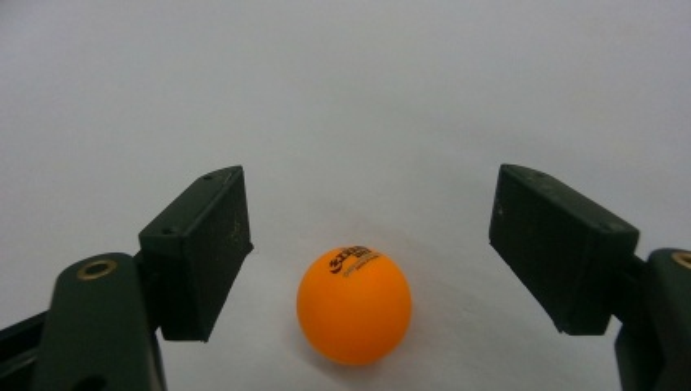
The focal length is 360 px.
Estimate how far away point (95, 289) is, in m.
0.061
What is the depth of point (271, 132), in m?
0.193
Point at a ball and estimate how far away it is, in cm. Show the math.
Location: (354, 303)
Edge pixels: (354, 246), (354, 365)
Apparent size = 365 - 246 = 119 px
True size ≈ 3.9 cm
Depth = focal length * true size / apparent size = 360 * 3.9 / 119 = 11.8 cm
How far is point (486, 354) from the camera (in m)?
0.130
